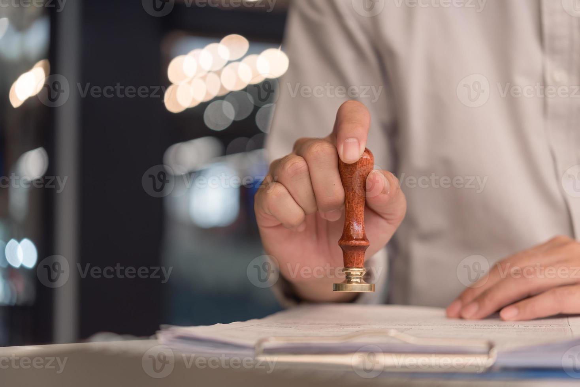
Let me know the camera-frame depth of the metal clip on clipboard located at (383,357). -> 0.375 m
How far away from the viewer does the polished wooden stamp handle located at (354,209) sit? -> 0.502 m
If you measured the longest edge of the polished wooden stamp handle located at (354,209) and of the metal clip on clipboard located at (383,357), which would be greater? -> The metal clip on clipboard
